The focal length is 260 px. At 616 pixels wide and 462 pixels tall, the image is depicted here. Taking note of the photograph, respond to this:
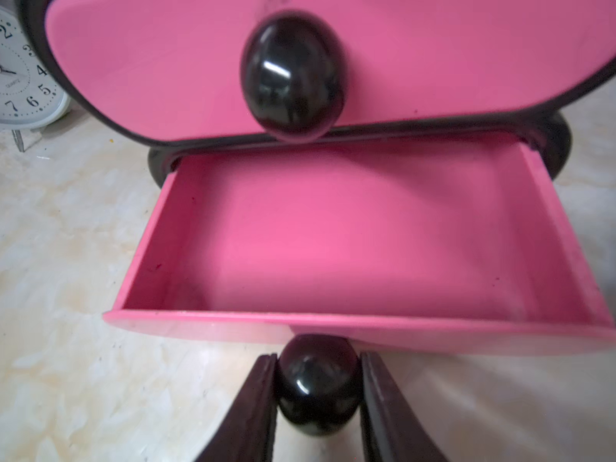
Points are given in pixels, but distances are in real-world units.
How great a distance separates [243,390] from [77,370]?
0.133 metres

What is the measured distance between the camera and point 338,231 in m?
0.134

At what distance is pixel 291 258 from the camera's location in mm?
134

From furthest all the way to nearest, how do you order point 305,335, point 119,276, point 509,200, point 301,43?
point 119,276, point 509,200, point 305,335, point 301,43

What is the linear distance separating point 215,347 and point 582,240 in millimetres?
189

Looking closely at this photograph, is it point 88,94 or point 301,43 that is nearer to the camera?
point 301,43

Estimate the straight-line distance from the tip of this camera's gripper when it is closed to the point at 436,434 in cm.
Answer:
5.2

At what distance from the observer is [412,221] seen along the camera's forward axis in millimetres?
128

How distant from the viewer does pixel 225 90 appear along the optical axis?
93mm

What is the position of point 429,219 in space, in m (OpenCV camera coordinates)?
(0.060, -0.005, 0.126)

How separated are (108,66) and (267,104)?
0.066 metres

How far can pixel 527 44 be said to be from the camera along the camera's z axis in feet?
0.231

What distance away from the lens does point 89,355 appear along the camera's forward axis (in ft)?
0.492

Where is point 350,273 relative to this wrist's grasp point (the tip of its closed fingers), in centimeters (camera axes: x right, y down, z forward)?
(1.7, -3.0, 2.8)

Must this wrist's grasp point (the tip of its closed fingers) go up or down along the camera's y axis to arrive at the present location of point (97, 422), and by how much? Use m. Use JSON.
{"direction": "down", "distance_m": 0.038}

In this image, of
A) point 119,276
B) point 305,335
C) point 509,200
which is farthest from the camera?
point 119,276

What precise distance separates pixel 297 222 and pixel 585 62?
11.8cm

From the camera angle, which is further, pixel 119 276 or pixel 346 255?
pixel 119 276

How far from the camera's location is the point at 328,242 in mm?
133

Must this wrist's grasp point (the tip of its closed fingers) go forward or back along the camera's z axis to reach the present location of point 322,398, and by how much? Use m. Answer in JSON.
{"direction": "back", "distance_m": 0.018}

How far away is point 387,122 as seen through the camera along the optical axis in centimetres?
9.5

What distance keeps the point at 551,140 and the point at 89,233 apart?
0.283m

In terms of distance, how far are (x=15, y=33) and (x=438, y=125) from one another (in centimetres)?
38.7

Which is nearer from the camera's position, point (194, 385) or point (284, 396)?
point (284, 396)

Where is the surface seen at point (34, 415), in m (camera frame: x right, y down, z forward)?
(-0.141, 0.089, 0.139)

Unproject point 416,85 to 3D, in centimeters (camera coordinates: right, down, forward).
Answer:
(3.6, -4.4, 8.3)

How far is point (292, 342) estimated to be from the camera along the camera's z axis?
3.55 inches
